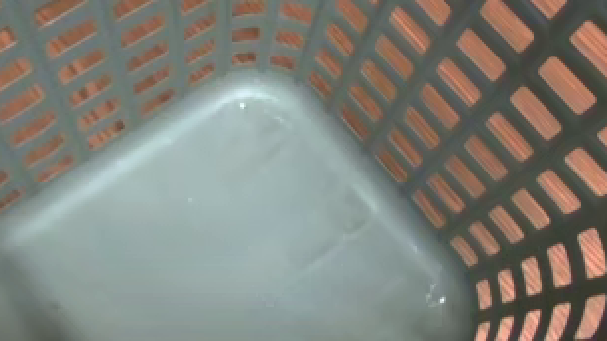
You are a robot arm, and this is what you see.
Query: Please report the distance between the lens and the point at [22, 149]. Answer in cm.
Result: Looks like 33.1 cm.
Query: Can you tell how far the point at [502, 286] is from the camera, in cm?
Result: Close to 36.5 cm.
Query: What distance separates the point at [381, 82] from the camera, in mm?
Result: The camera is 360 mm from the point at [381, 82].
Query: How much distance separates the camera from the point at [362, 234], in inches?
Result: The camera is 15.9 in from the point at [362, 234].
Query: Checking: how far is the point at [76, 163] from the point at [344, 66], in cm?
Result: Roughly 16.7 cm.
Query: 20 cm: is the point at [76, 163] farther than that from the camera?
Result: Yes.
